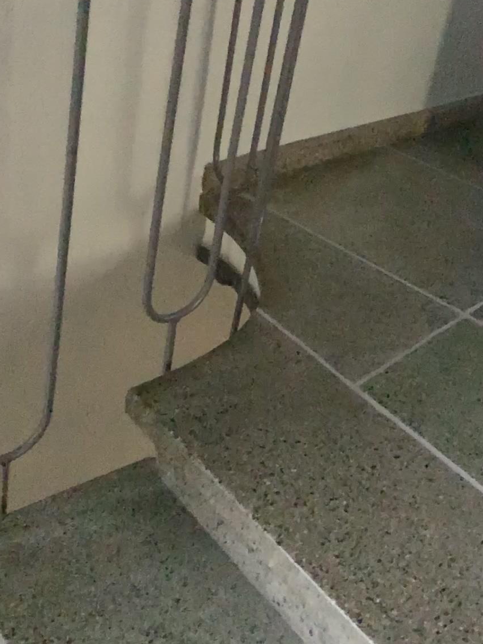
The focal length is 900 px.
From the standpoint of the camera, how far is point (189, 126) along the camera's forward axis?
6.66ft

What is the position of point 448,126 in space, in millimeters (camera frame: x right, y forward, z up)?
(684, 2920, 647)

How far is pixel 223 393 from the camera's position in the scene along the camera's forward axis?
1.51m

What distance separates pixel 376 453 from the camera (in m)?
1.44

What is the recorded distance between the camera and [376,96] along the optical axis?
2541 millimetres

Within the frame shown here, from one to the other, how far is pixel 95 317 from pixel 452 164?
1.19 meters

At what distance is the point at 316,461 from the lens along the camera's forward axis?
1.41m

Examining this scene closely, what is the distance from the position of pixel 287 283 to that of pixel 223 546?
63 cm

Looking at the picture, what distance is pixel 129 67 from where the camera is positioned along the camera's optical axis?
1.83 m

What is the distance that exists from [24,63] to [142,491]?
79 cm

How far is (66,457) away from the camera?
222cm

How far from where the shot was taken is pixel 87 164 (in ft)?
6.19

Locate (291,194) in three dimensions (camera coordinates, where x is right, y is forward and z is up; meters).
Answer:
(0.13, 2.25, 0.32)

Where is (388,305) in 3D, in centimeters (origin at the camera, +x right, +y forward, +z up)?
(31, 185, 4)

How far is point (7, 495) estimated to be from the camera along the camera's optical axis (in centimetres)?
216
